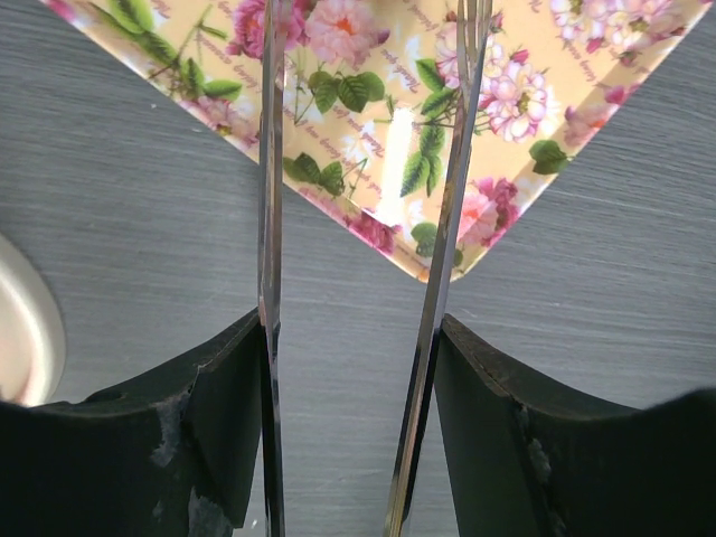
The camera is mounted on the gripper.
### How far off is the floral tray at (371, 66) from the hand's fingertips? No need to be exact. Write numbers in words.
Thirteen centimetres.

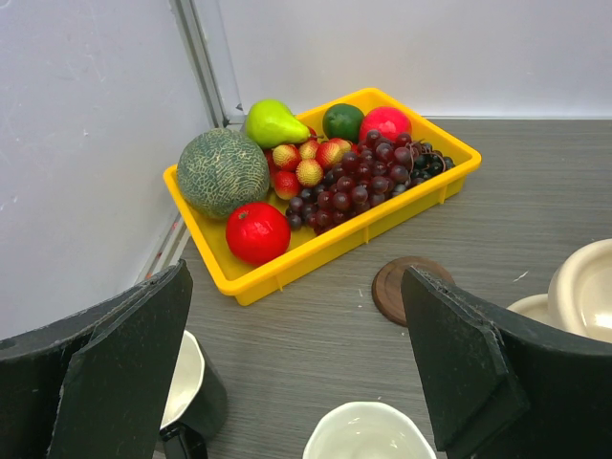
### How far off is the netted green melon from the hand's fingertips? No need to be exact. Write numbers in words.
Thirty-three centimetres.

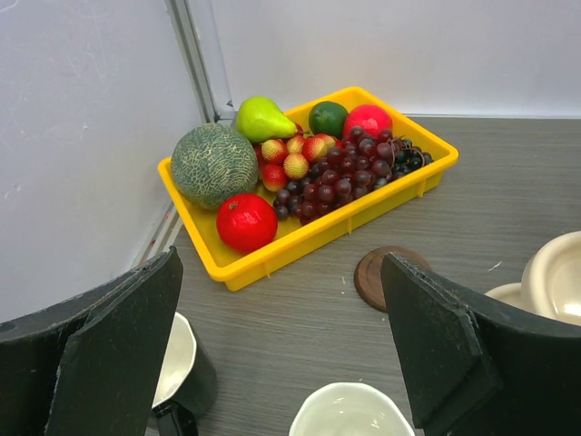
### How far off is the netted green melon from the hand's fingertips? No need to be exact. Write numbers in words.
Thirty-three centimetres.

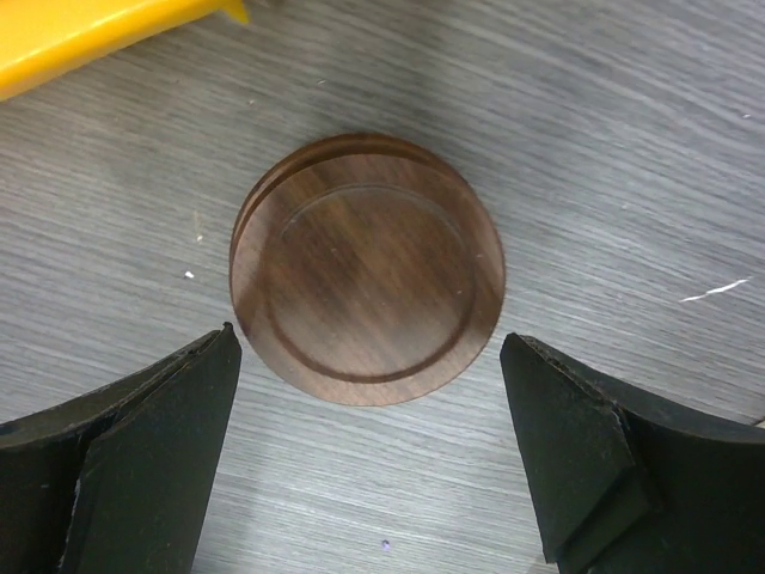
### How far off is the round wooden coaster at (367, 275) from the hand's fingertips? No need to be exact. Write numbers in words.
Two centimetres.

